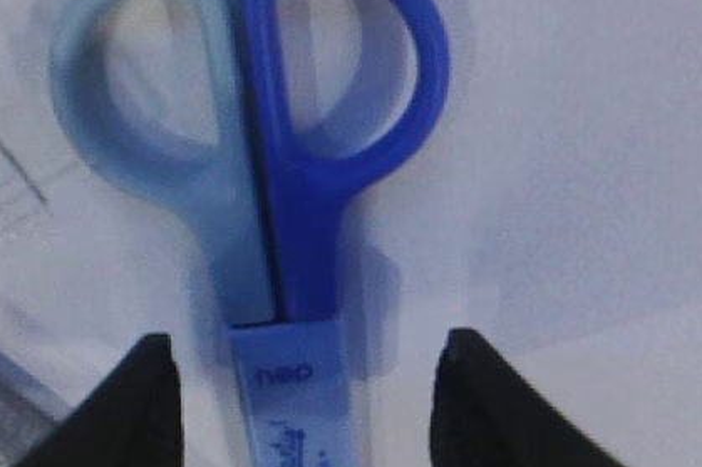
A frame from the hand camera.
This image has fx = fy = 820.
the blue scissors lateral offset from jaws ... 0.6 cm to the left
the blue scissors depth along approach from the fingertips ... 0.7 cm
